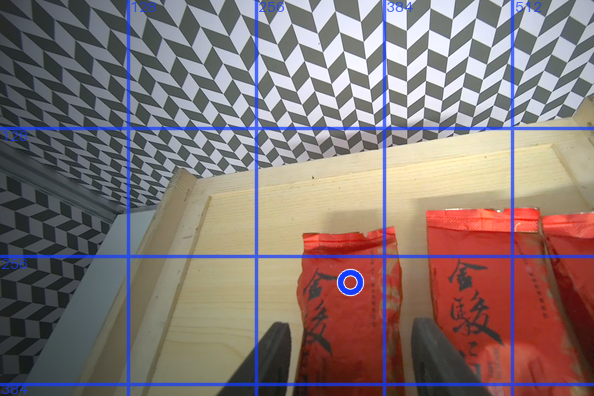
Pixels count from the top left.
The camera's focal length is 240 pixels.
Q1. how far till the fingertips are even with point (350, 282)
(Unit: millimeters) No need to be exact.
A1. about 13 mm

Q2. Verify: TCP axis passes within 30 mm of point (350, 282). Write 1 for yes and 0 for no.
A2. 1

